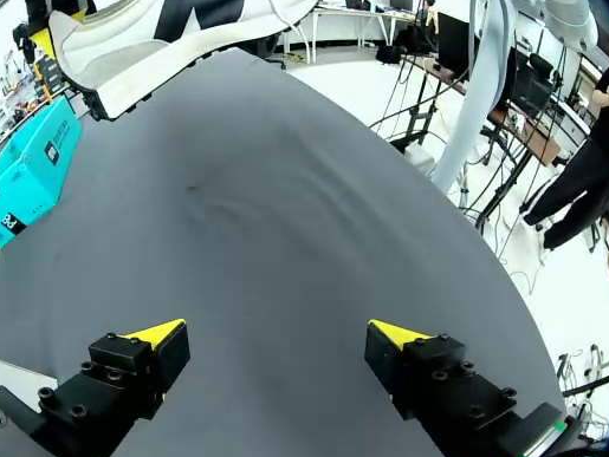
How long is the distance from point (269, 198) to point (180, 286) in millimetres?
172

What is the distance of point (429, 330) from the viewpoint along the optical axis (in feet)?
0.824

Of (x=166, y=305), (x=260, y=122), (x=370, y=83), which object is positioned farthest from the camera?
(x=370, y=83)

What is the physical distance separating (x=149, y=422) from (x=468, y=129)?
0.967m

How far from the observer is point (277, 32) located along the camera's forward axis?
0.183 metres

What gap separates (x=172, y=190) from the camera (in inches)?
14.33

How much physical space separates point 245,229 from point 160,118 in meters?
0.440

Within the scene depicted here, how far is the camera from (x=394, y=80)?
96.87 inches

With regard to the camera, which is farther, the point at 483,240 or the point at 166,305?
the point at 483,240

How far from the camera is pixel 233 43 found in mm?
175

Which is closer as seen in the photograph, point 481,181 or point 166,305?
point 166,305

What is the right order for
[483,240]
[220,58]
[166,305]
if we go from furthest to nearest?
1. [220,58]
2. [483,240]
3. [166,305]

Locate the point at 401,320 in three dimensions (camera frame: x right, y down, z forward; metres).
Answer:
(0.114, 0.105, 0.259)

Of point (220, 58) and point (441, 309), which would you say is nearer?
point (441, 309)

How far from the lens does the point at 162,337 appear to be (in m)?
0.082

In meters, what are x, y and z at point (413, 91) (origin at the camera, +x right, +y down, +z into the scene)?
(1.235, -1.492, 2.266)

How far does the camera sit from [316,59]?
8.992 feet

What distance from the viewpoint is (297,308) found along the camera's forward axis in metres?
0.266

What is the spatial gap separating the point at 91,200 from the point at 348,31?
167.10 inches

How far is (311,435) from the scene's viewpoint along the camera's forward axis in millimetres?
187

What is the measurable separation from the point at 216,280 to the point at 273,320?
8.5cm

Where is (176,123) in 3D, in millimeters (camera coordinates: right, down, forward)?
(-290, -248, 488)

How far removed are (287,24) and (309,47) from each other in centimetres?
349.1
